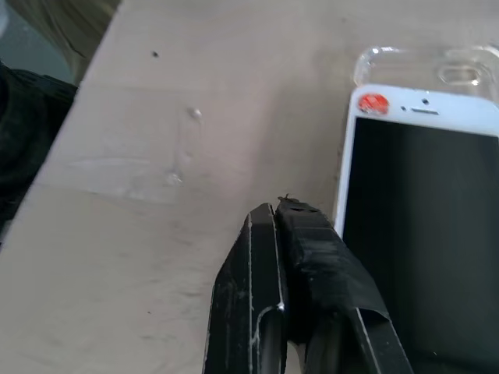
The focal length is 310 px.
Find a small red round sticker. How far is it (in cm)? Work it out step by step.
Location: (371, 103)
Endpoints: (358, 102), (388, 104)
Size in pixels = sqrt((388 - 358)^2 + (104 - 102)^2) = 30 px
Actual size ≈ 1.2 cm
Depth = focal length * actual size / size in pixels = 310 * 1.2 / 30 = 12.4 cm
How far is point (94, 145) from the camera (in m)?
0.13
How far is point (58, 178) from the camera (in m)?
0.13
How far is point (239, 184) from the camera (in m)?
0.12
